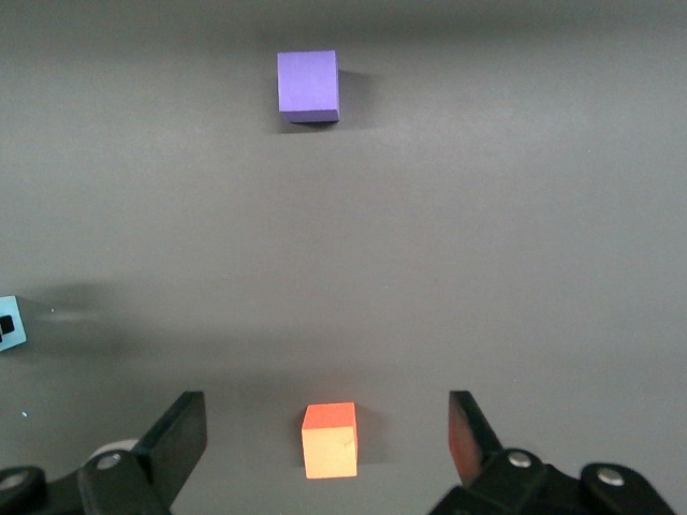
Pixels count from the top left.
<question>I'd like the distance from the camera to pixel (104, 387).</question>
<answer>54.8 centimeters</answer>
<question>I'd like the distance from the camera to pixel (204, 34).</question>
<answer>48.7 centimeters</answer>
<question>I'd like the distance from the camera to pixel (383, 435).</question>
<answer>54.6 centimeters</answer>
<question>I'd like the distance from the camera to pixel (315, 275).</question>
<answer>52.0 centimeters</answer>
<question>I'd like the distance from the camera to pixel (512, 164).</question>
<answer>49.7 centimeters</answer>
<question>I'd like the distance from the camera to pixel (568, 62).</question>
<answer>48.0 centimeters</answer>
